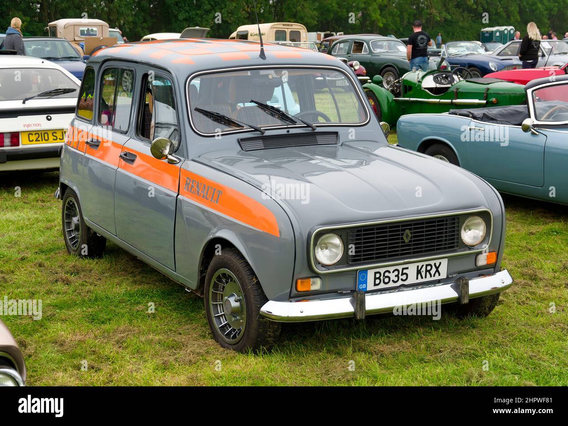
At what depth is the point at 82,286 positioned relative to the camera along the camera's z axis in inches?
226

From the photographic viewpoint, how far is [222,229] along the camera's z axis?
165 inches

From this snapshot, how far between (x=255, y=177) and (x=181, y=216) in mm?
650

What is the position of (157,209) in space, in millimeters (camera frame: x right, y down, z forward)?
(-865, -23, 4834)

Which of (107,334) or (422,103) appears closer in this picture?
(107,334)

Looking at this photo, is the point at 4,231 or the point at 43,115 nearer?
the point at 4,231

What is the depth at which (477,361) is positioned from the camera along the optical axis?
420 cm

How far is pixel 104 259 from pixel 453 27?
57329 mm

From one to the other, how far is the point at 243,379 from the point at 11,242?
3.94m

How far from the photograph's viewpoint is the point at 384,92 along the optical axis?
43.0 ft

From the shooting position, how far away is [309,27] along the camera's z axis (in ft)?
170

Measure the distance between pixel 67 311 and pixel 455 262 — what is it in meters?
2.79

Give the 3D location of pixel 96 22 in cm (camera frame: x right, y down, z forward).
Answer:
(-715, -726, 2706)

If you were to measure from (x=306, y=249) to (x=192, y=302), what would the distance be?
1.76 meters

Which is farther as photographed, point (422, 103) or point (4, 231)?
point (422, 103)

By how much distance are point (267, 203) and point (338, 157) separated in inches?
39.2

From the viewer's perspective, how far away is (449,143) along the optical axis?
27.3ft

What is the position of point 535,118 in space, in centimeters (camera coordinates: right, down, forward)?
(266, -100, 752)

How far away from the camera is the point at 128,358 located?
435 cm

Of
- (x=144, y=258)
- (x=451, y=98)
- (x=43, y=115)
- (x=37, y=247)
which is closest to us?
(x=144, y=258)

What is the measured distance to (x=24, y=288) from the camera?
224 inches

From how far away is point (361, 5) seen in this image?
52.3m

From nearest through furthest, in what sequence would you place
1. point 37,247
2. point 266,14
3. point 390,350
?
point 390,350 → point 37,247 → point 266,14
